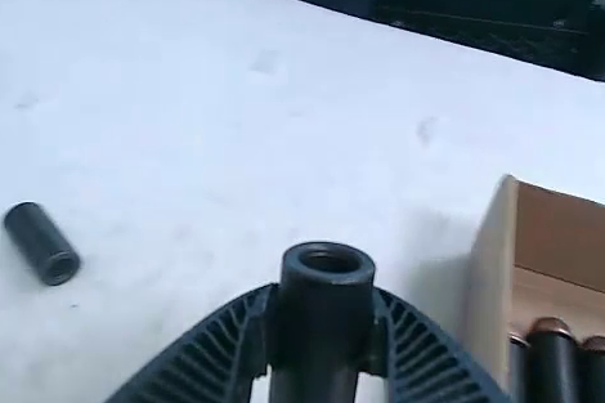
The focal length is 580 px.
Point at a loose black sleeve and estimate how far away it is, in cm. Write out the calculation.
Location: (41, 243)
Edge pixels: (13, 206), (68, 280)
Apparent size = √((68 − 13)² + (280 − 206)²) = 92 px
True size ≈ 4.1 cm
Depth = focal length × true size ÷ apparent size = 580 × 4.1 ÷ 92 = 25.8 cm
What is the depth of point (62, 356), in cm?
21.8
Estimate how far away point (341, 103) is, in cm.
36.5
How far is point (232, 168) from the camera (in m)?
0.307
